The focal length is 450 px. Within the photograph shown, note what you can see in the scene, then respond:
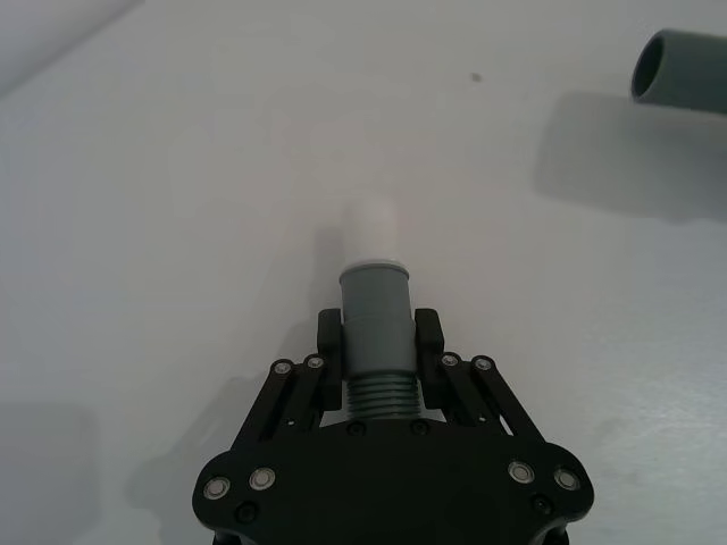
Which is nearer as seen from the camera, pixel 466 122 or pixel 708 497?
pixel 708 497

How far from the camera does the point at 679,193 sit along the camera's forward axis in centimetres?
19.7

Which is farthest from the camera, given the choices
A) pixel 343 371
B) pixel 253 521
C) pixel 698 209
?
pixel 698 209

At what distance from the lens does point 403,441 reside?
10.3cm

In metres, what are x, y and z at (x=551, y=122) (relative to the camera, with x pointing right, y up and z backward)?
(0.087, 0.070, -0.204)

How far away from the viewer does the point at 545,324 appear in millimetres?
167

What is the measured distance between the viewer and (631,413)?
0.512 feet

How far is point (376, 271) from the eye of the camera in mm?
154

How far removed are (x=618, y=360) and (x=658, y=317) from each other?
0.027m

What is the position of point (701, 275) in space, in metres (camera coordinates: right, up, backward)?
(0.138, 0.000, -0.181)

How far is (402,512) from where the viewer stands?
8.8 cm

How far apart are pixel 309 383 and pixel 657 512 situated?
0.396ft

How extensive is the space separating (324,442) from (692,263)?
17.1 centimetres

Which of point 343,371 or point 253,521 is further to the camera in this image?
point 343,371

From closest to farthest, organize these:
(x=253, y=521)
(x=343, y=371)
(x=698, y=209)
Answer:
(x=253, y=521) → (x=343, y=371) → (x=698, y=209)

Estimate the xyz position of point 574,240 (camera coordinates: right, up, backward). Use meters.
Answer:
(0.086, 0.014, -0.182)

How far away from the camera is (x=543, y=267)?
17.6cm

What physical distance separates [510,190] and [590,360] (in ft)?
0.246

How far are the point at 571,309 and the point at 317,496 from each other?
0.123 meters

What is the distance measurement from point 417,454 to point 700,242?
166 mm

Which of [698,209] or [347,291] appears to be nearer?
[347,291]

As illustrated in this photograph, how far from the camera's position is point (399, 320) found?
0.148 m

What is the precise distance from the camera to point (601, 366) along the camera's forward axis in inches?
6.38
